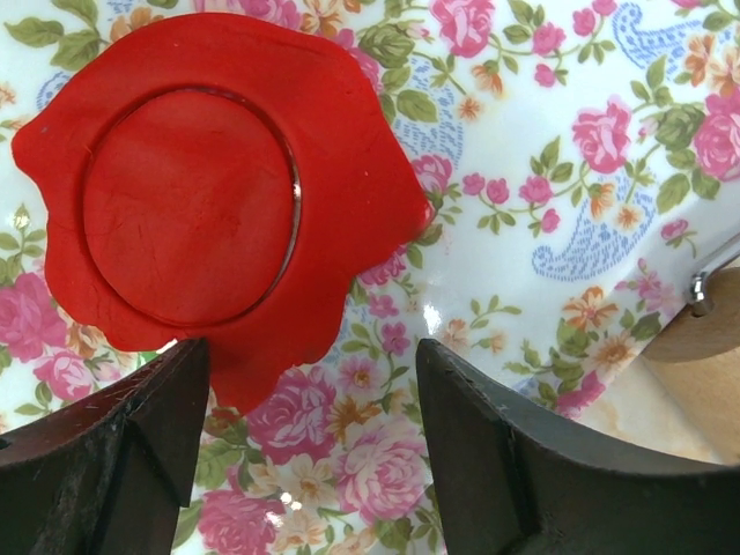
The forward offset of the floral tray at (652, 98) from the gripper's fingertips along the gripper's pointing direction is six centimetres.
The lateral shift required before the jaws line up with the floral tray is ten centimetres right.
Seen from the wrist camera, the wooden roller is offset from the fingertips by eleven centimetres right.
